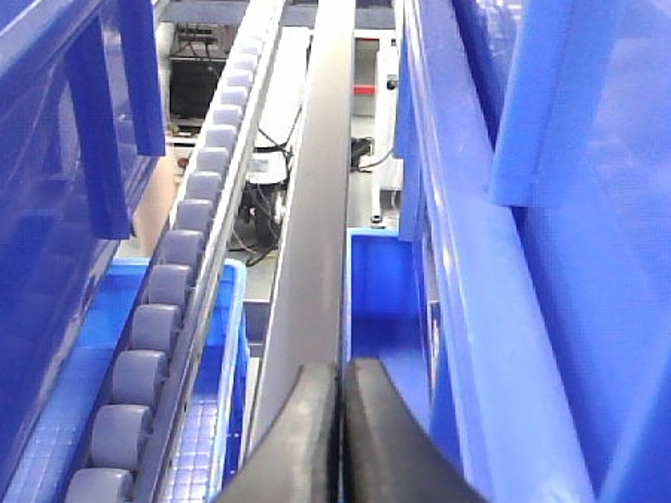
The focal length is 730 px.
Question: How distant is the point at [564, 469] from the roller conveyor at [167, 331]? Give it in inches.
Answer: Around 10.2 in

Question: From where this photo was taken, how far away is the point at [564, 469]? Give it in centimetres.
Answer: Around 17.4 cm

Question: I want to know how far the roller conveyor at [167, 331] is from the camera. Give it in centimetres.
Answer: Around 39.1 cm

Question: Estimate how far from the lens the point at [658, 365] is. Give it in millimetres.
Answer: Around 135 mm

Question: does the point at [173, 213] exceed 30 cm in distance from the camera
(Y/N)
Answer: Y

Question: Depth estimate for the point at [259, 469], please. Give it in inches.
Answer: Around 3.3 in

